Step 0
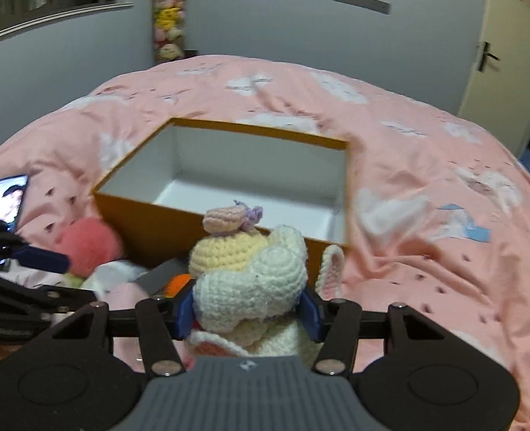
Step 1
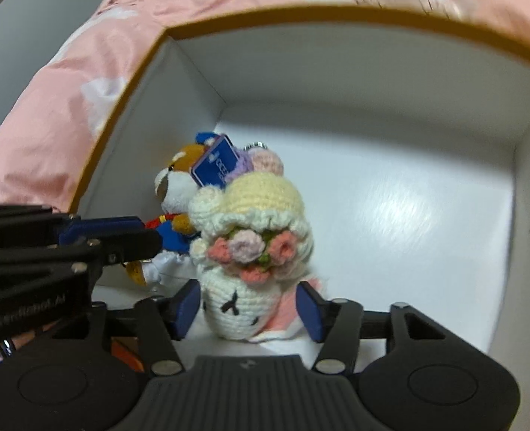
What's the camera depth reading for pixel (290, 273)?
Estimated at 16.5 centimeters.
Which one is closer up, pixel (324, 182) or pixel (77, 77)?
Looks like pixel (324, 182).
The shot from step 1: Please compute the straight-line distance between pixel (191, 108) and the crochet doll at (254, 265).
About 16.4 centimeters, straight-line.
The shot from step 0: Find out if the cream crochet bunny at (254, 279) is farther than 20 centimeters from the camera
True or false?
false
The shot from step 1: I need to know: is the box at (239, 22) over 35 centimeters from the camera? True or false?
false
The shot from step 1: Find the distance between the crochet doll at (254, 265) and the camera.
I'd estimate 15.5 centimeters.
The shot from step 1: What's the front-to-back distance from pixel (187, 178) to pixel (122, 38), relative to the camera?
Looks like 10.6 centimeters.
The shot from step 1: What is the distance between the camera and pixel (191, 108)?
That's 23.9 centimeters.
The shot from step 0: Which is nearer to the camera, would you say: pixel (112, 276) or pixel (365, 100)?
Pixel (112, 276).
